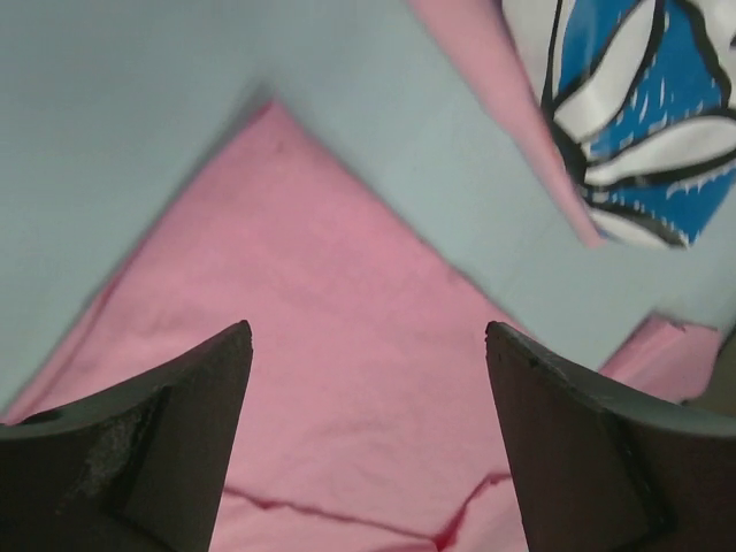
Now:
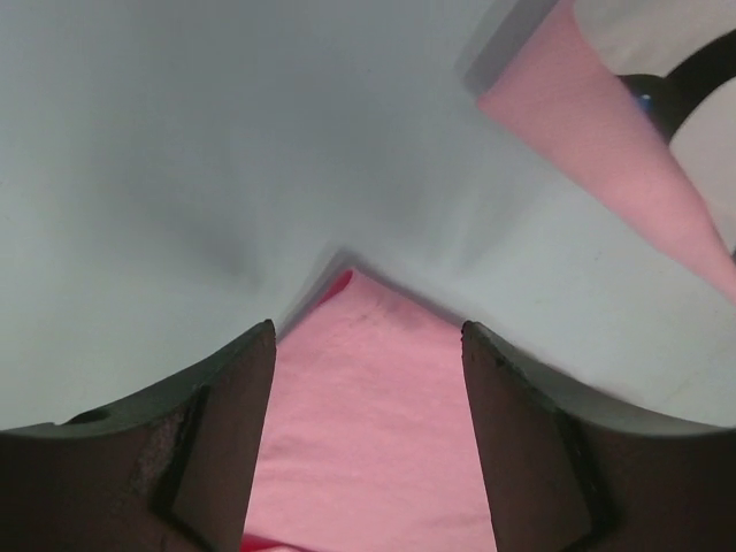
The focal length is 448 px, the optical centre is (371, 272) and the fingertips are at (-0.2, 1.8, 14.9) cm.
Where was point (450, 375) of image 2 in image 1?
[347, 238]
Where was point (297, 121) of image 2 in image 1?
out of view
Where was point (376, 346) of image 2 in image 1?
[286, 190]
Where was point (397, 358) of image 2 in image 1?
[303, 207]
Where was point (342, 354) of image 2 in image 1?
[253, 200]
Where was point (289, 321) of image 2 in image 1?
[209, 149]
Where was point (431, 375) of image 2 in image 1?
[331, 236]
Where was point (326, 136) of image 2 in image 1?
out of view
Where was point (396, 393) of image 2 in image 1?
[298, 255]
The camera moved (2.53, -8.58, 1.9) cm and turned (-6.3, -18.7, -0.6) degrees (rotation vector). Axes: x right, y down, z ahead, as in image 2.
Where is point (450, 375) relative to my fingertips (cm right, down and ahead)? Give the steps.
Match in image 1: (347, 238)
Lens distortion: small
With the camera's turn undone = (347, 238) rotated by (6.3, 18.7, 0.6) degrees = (498, 186)
Parallax in y = 186 - 375 = -189 px
Pixels from centre = 186 - 272 = -86 px
Depth = (focal length * move down - pixels from centre * move ahead) / parallax = (448 * (-8.58) - (-86) * 1.9) / (-189) = (-3843.84 - (-163.4)) / (-189) = -3680.44 / (-189) = 19.5 cm
Right of the camera = (x - centre x) * depth / focal length = (450 - 371) * 19.5 / 448 = 3.4 cm
Down from the camera = (y - centre y) * depth / focal length = (375 - 272) * 19.5 / 448 = 4.5 cm
From the fingertips = (right, down, depth) - fingertips = (3.4, 4.5, 19.5) - (-0.2, 1.8, 14.9) = (3.6, 2.7, 4.6) cm
Between the fingers? no
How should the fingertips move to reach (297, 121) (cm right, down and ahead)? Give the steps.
Match in image 1: out of view, so can't triangulate
Depth ≈ 13.2 cm
Right of the camera = (x - centre x) * depth / focal length = (297 - 371) * 13.2 / 448 = -2.2 cm
Down from the camera = (y - centre y) * depth / focal length = (121 - 272) * 13.2 / 448 = -4.4 cm
From the fingertips = (right, down, depth) - fingertips = (-2.2, -4.4, 13.2) - (-0.2, 1.8, 14.9) = (-2.0, -6.2, -1.7) cm
Between the fingers? no
